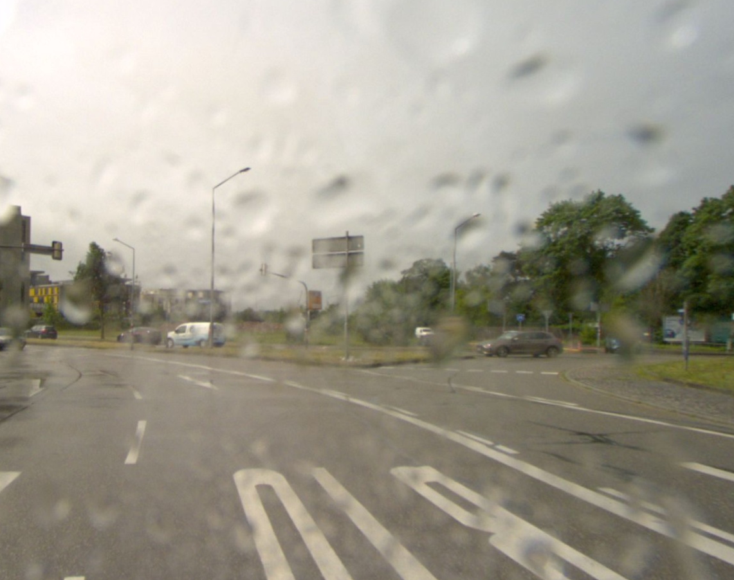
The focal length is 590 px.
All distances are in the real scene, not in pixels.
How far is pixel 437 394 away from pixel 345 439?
6289 millimetres

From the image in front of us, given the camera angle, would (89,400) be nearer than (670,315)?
Yes

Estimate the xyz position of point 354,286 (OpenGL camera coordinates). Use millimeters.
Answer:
(-801, 108, -23038)

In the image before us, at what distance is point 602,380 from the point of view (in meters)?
18.8

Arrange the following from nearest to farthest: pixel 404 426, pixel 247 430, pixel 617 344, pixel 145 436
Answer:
pixel 145 436 → pixel 247 430 → pixel 404 426 → pixel 617 344

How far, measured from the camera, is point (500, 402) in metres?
13.3

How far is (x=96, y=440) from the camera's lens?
7.56 m

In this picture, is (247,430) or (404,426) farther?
(404,426)

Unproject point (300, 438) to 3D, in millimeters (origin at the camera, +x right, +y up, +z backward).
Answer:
(-1045, -2169, -8480)

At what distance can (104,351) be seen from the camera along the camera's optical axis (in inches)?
1251

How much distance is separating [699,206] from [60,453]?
78.4 m

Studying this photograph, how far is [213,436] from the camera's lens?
27.5 ft

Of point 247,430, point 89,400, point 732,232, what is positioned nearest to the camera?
point 247,430

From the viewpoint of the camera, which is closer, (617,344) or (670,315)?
(617,344)

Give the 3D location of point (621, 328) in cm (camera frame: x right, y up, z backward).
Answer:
(2576, -463, -7386)

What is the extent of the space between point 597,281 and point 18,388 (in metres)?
84.5

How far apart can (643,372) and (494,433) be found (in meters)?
12.8

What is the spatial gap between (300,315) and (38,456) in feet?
155

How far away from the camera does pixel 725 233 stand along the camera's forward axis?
72668mm

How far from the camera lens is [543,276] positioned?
89302mm

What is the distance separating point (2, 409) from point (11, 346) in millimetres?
25622

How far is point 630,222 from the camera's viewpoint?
3385 inches

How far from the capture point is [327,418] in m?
10.5
